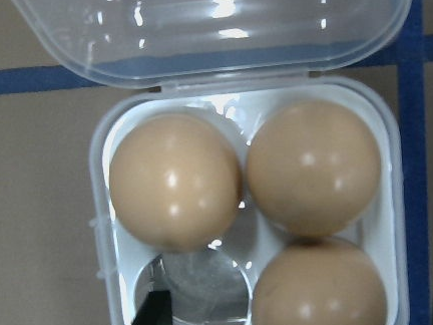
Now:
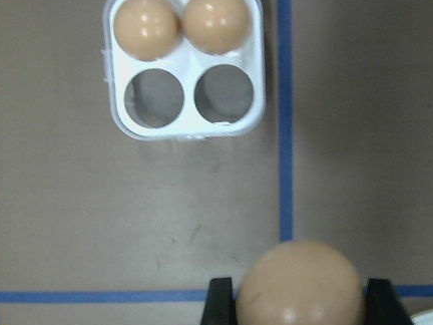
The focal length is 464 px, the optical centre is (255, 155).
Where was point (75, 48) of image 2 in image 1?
[44, 196]
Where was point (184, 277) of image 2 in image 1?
out of view
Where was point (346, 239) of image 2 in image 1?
out of view
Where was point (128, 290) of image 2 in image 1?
out of view
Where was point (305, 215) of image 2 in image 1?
out of view
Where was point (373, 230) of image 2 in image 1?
out of view
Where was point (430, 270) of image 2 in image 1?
out of view
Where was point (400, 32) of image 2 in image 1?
out of view
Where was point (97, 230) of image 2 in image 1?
out of view
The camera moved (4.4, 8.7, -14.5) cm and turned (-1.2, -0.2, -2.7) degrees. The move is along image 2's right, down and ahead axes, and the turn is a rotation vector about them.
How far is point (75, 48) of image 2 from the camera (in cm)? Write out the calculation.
Same point in image 1: (44, 196)
Lens distortion: small
Corrected for the turn = (44, 196) rotated by (1.2, 0.2, 2.7) degrees = (45, 176)
Parallax in y = 176 - 48 = 128 px
Pixels from centre = 176 - 155 = 21 px
Depth = (focal length * move down - pixels from centre * move ahead) / parallax = (464 * 8.7 - 21 * (-14.5)) / 128 = (4036.8 - (-304.5)) / 128 = 4341.3 / 128 = 33.9 cm
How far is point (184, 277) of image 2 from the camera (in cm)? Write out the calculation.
Same point in image 1: out of view, so can't triangulate
Depth ≈ 36.4 cm
